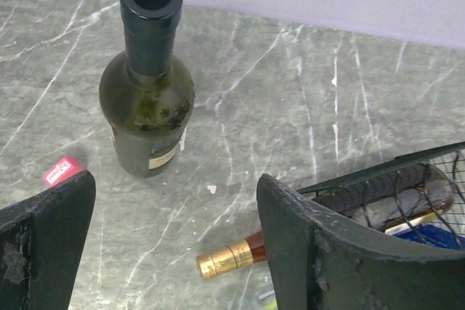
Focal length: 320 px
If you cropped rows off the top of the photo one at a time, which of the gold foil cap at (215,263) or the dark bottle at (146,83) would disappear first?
The dark bottle.
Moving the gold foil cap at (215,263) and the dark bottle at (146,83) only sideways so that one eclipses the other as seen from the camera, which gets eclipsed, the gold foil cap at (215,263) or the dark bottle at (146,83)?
The gold foil cap.
